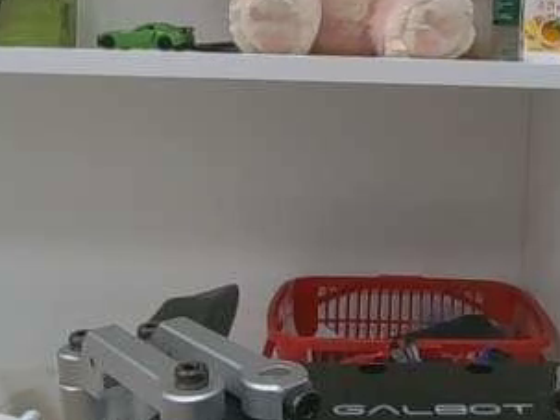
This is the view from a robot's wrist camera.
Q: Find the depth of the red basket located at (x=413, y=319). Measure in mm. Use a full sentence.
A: The range from the camera to the red basket located at (x=413, y=319) is 770 mm.
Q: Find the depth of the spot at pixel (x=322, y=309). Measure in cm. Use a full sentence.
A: The depth of the spot at pixel (x=322, y=309) is 77.6 cm.
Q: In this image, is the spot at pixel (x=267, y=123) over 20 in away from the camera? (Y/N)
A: Y
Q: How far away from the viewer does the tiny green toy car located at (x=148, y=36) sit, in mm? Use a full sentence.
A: The camera is separated from the tiny green toy car located at (x=148, y=36) by 616 mm.
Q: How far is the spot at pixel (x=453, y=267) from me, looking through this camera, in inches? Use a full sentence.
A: From the lens, the spot at pixel (x=453, y=267) is about 30.4 in away.
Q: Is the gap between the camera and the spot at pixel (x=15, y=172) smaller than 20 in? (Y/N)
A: N
